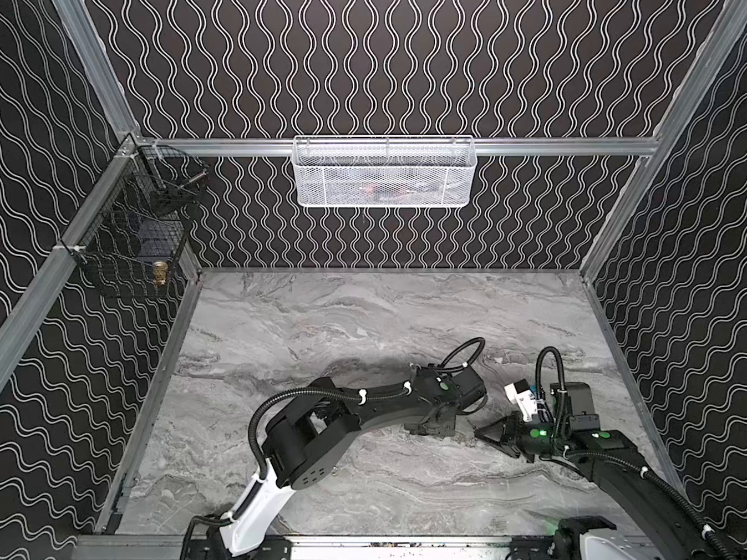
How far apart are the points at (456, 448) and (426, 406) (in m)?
0.312
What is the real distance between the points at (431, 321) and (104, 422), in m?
0.786
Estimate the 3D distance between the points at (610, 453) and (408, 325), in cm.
58.7
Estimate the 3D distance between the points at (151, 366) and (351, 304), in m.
0.534
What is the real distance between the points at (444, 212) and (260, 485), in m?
0.828
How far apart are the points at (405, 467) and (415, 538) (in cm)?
13.3
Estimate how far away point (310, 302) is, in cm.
115.3
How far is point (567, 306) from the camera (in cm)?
115.1
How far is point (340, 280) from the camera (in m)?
1.199
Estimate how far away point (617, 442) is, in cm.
61.4
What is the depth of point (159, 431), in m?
0.923
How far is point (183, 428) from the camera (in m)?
0.926
